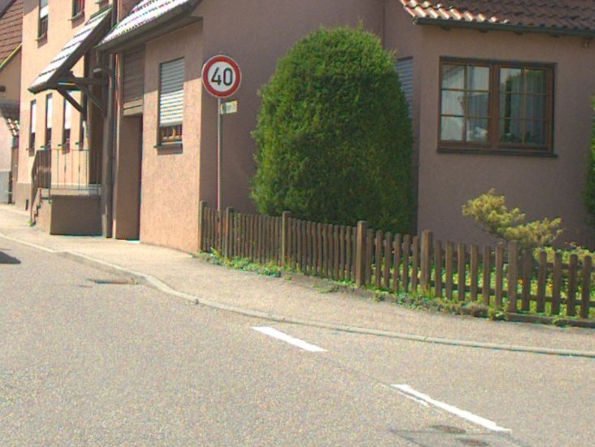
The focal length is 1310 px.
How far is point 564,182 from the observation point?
2039cm

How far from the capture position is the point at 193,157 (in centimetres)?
1966

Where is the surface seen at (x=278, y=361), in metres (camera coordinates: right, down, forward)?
(-0.16, 1.04, 10.59)

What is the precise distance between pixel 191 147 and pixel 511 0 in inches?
209

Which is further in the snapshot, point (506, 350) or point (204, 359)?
point (506, 350)

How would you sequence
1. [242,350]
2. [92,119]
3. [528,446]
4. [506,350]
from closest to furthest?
1. [528,446]
2. [242,350]
3. [506,350]
4. [92,119]

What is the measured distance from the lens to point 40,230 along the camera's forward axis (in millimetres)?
25727

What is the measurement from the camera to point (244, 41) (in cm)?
1964

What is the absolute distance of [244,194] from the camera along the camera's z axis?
19729 millimetres

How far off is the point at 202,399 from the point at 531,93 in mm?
12568

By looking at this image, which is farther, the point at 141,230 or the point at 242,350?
the point at 141,230

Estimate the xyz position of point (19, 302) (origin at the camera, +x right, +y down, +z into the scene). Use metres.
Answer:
(-2.89, 0.80, 13.51)

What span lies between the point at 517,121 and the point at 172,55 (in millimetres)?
5482

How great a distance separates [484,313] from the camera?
1390 cm

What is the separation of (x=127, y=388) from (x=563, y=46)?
43.3 feet

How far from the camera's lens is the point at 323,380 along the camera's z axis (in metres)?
9.70

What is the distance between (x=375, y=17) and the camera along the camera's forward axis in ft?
67.2

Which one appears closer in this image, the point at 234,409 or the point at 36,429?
the point at 36,429

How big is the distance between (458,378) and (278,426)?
2.76 meters

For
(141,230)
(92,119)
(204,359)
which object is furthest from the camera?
(92,119)

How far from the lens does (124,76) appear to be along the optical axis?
24.0m

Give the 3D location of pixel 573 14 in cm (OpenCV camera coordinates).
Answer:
(415, -303, 2039)

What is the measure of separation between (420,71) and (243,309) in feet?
22.3
